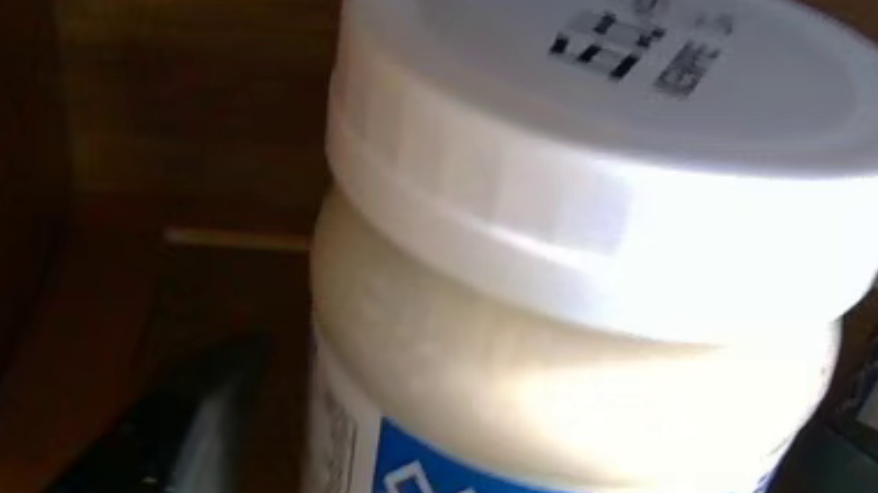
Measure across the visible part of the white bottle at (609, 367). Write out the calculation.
Physical span ~ 4.8 cm
Endpoints: (317, 332), (821, 393)
Span in the image = sqrt((821 - 317)**2 + (393 - 332)**2) = 508 px
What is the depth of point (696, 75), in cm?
7.8
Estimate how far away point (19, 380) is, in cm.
16.6
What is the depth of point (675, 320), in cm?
7.2
